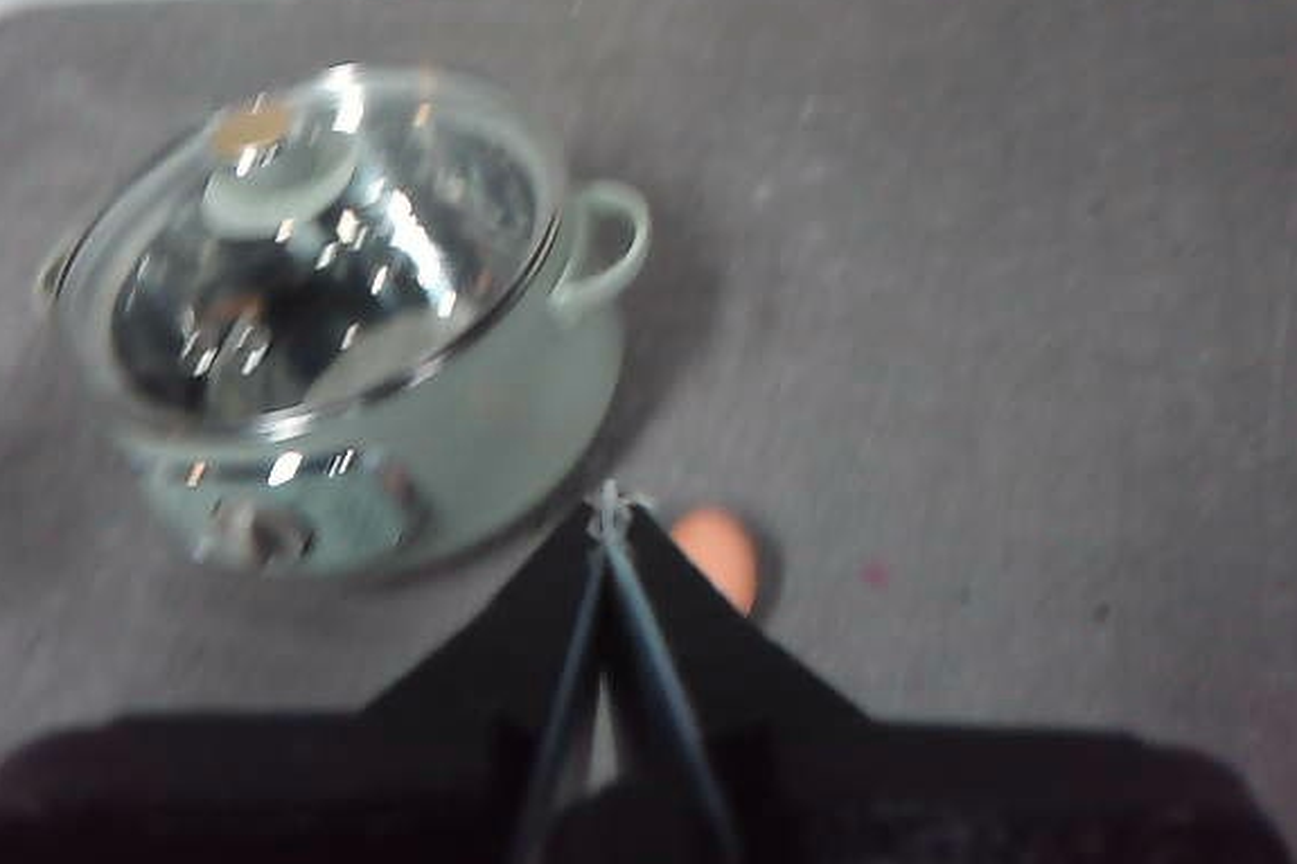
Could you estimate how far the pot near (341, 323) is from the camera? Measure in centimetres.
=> 55.7 centimetres
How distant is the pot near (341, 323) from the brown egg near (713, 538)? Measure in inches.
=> 9.7 inches
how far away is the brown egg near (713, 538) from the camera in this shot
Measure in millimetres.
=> 432 millimetres
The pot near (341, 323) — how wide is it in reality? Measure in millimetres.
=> 231 millimetres
